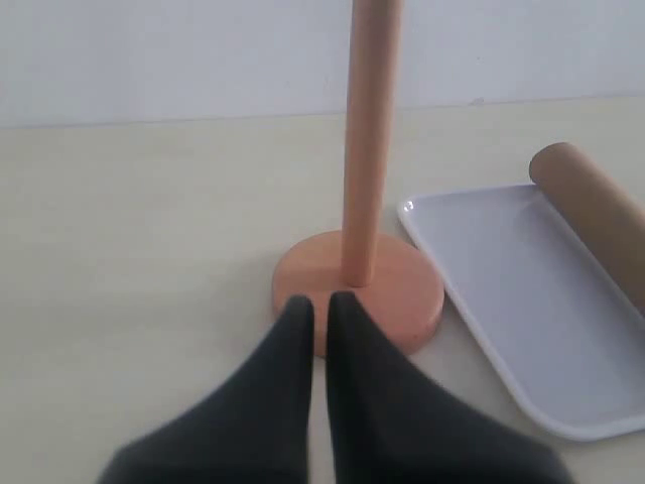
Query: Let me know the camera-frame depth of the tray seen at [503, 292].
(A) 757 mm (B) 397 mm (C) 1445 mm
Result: B
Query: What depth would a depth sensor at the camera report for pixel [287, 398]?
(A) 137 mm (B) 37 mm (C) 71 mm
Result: C
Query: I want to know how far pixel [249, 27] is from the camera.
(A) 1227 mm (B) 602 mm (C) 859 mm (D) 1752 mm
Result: B
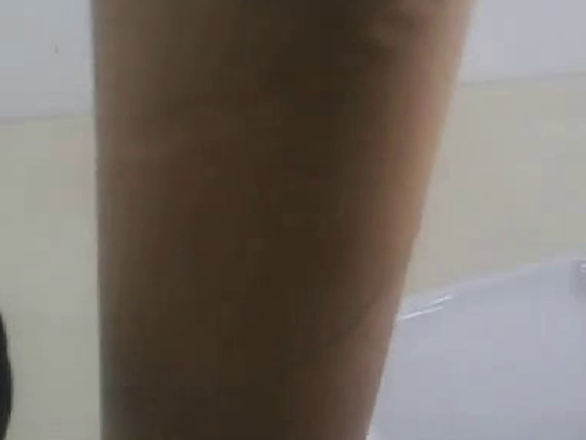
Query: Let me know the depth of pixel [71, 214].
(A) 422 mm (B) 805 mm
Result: A
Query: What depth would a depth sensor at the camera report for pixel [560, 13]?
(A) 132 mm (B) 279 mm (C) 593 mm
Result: C
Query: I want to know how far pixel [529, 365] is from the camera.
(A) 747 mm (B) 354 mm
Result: B
